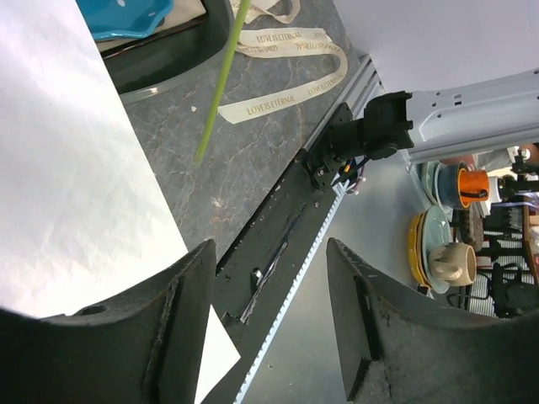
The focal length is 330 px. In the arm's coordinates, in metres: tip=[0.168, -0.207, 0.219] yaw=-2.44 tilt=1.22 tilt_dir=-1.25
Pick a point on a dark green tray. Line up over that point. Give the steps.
Dark green tray: at (146, 71)
Where the gripper would land: (112, 254)
Error right in the image ≈ 0.022 m
Error up in the image ≈ 0.188 m
Image right, in the arm's axes = (cos(yaw), sin(yaw)) = (cos(-2.44), sin(-2.44)) = (-0.764, -0.645)
Image up, in the arm's axes = (-sin(yaw), cos(yaw)) = (0.645, -0.764)
Move = error right × image right + error up × image up = 0.022 × (-0.764, -0.645) + 0.188 × (0.645, -0.764) = (0.104, -0.158) m
New position = tip + move = (0.168, -0.207) + (0.104, -0.158) = (0.272, -0.365) m
Length of the move = √(0.104² + (-0.158)²) = 0.189 m
Already lined up (within 0.02 m)? 0.189 ≥ 0.02, so no
